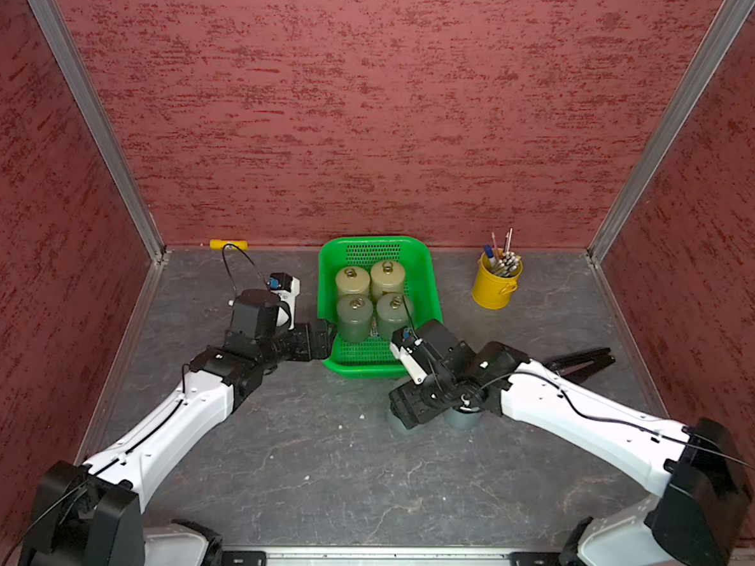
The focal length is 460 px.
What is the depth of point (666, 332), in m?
1.005
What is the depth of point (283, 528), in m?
0.806
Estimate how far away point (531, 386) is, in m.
0.534
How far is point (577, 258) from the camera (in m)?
1.228
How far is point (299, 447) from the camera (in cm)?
89.8
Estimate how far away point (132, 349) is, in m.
1.065
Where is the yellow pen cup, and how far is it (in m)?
(490, 290), 1.061 m
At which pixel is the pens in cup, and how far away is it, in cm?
(505, 263), 97.6 cm
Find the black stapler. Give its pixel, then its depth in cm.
(591, 360), 99.8 cm
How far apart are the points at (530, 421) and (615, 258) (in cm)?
84.6
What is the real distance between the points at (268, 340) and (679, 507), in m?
0.530
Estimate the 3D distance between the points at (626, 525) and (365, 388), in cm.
52.7
